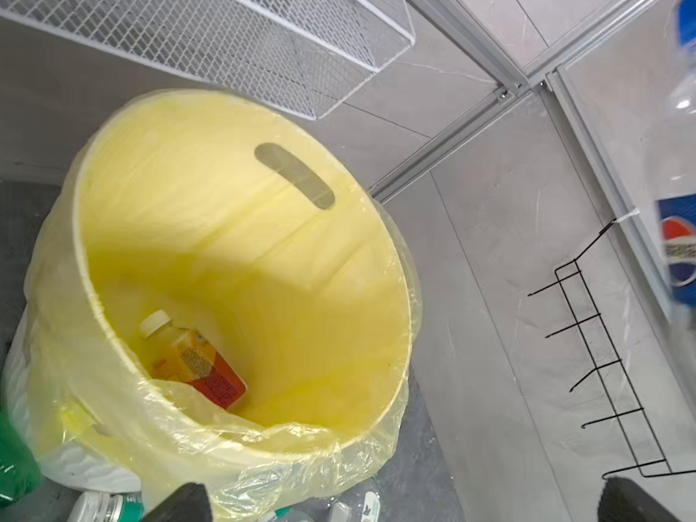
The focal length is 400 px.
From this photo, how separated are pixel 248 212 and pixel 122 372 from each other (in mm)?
258

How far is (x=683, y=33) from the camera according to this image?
141 millimetres

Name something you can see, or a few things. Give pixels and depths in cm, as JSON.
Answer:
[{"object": "amber bottle", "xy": [195, 364], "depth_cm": 48.0}, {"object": "bin", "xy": [230, 195], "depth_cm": 42.8}]

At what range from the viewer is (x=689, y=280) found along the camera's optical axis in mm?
139

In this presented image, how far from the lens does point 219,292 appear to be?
53.3cm

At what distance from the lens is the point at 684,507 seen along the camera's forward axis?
1.799ft

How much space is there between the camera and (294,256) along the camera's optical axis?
1.535ft

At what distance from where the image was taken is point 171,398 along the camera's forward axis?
212mm

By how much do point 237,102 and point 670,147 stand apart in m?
0.295

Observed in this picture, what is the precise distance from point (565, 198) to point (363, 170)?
385mm

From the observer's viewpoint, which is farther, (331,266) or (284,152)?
(331,266)

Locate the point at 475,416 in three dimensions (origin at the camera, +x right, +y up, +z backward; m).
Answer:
(0.266, -0.300, -0.795)

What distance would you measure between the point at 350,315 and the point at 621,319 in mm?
484

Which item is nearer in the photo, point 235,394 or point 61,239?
point 61,239

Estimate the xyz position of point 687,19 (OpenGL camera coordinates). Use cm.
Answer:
(12.9, 8.6, -13.8)

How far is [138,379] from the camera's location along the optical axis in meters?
0.207

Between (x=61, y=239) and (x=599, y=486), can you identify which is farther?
(x=599, y=486)

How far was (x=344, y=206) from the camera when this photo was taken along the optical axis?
0.416 m
